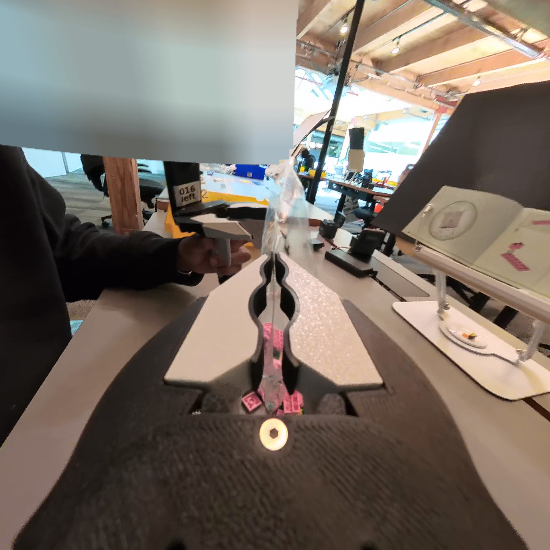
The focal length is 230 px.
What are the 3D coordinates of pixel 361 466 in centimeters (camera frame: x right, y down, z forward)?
(1.7, 3.8, 4.5)

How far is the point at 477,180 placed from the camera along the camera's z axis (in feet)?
1.23

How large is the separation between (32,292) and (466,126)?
0.70 m

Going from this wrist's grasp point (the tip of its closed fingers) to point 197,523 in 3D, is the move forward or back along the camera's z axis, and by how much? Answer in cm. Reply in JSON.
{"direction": "back", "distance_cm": 11.4}

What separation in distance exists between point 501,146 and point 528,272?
213mm

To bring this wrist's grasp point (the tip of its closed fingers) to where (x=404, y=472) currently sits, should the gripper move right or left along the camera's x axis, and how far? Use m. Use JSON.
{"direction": "right", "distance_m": 0.025}

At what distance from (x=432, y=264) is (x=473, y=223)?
0.262ft

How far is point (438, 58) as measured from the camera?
4.90 meters

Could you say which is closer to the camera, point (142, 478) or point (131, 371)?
point (142, 478)

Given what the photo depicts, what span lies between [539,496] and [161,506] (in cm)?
36.3

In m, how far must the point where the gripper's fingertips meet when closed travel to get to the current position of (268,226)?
0.02

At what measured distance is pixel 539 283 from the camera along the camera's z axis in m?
0.28

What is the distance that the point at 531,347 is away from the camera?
1.117ft

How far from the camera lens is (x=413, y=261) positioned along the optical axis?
299.8 cm

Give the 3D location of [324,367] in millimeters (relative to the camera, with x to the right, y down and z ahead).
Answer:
(15, 27, 68)

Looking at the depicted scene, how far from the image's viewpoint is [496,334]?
0.46 meters

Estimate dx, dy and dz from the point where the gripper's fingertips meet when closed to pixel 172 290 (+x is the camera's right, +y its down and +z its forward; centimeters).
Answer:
(-18.3, 4.3, 26.0)

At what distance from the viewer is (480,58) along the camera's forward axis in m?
4.63

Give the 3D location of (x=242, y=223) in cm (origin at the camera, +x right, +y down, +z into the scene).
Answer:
(-4.3, -6.9, 30.6)

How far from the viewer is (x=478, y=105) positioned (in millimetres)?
411

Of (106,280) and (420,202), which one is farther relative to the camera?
(420,202)

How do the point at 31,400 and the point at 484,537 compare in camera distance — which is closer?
the point at 484,537

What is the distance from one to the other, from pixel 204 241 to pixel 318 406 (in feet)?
0.94

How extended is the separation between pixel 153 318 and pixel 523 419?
1.670ft

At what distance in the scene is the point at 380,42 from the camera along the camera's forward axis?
4.73 metres

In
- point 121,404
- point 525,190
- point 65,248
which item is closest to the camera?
point 121,404

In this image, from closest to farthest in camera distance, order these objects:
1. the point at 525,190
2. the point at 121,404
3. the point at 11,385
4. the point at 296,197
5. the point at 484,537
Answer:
the point at 484,537 → the point at 121,404 → the point at 296,197 → the point at 11,385 → the point at 525,190
